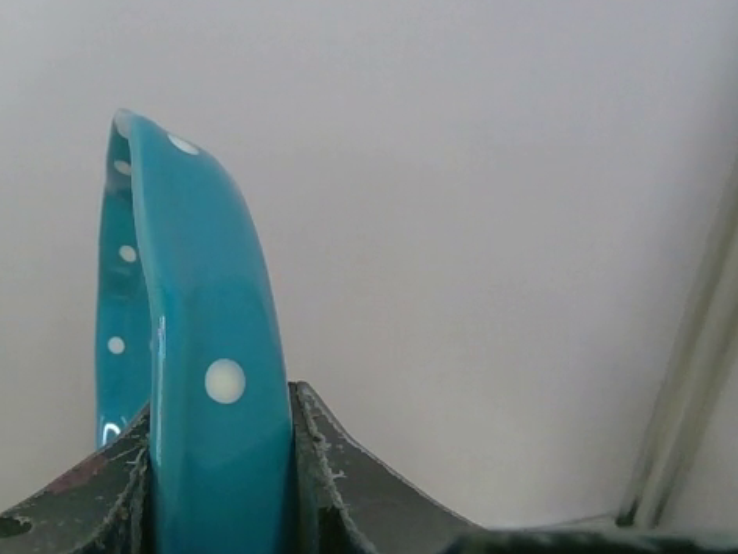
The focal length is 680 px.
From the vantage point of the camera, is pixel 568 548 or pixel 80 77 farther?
pixel 80 77

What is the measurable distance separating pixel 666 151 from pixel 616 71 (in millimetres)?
77

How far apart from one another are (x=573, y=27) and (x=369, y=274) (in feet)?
0.65

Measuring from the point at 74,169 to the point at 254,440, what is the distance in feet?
1.14

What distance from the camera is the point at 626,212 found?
1.683ft

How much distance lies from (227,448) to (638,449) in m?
0.65

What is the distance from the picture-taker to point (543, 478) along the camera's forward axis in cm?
66.6

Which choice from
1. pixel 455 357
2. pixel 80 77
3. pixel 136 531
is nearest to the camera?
pixel 136 531

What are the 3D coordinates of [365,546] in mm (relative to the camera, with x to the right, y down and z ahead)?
(-1, 25, 62)

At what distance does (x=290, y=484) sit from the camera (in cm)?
10.0

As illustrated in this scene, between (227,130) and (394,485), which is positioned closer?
(394,485)

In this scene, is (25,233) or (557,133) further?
(557,133)

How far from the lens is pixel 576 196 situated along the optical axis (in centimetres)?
49.5

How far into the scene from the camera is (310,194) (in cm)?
44.2

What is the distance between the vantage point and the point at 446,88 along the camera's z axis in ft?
1.40

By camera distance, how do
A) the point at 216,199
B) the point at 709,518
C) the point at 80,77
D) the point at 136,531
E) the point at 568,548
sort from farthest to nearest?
the point at 709,518 > the point at 80,77 > the point at 216,199 > the point at 136,531 > the point at 568,548

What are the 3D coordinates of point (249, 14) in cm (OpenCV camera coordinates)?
(-6.7, -14.5, 37.3)

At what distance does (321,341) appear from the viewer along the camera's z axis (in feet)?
1.67

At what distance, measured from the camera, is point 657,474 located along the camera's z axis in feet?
2.17

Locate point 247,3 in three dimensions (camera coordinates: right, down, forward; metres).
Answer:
(-0.067, -0.150, 0.370)

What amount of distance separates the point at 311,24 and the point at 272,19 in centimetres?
2.2

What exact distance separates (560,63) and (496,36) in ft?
0.15

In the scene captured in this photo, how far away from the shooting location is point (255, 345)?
10.3 cm
